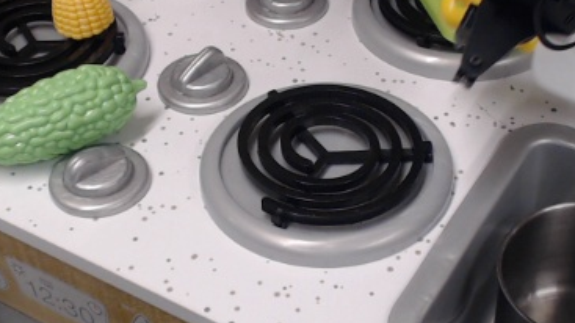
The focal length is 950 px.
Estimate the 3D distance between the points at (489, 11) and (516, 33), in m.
0.016
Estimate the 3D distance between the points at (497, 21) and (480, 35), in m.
0.011
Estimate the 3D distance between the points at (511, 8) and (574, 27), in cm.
3.1
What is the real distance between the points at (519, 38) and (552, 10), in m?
0.022
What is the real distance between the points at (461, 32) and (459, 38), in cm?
0.9
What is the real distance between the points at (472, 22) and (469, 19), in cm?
0.2
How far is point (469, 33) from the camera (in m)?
0.461
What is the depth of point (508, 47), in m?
0.444
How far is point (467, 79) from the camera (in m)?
0.461
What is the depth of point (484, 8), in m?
0.446
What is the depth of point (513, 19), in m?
0.446
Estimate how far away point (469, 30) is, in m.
0.460
